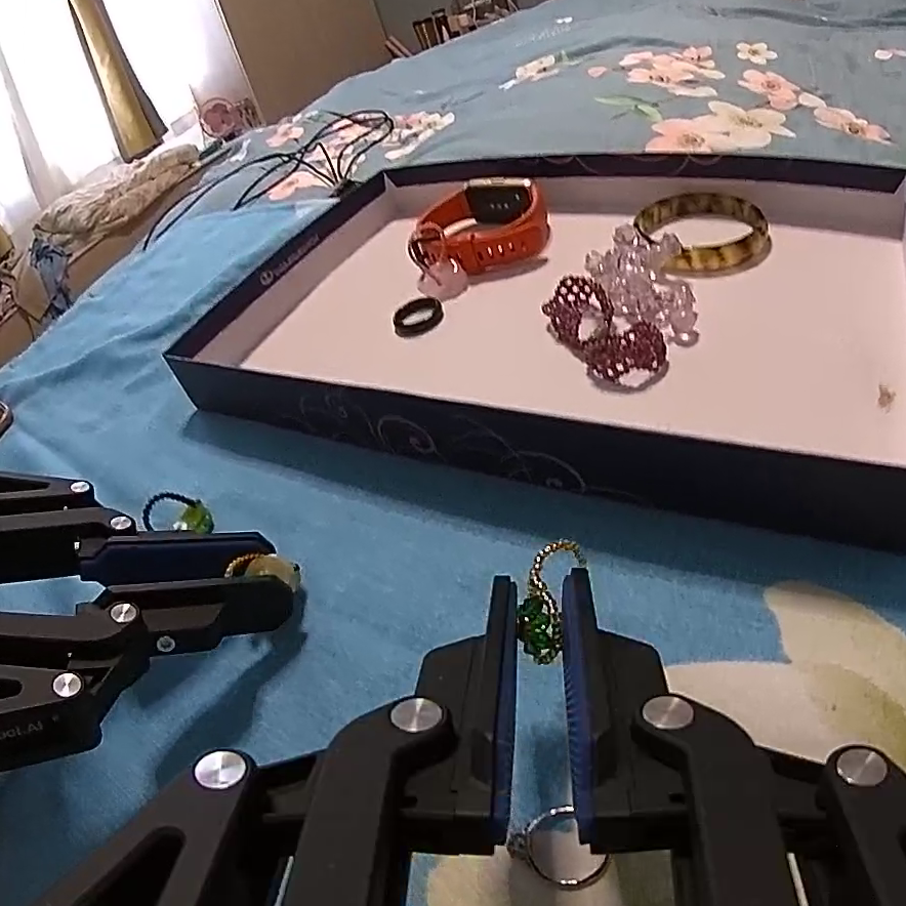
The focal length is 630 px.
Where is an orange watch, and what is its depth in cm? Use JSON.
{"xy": [477, 250], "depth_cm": 27.6}
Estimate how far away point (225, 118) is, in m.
2.111
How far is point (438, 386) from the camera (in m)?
0.233
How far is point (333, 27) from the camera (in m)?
2.241
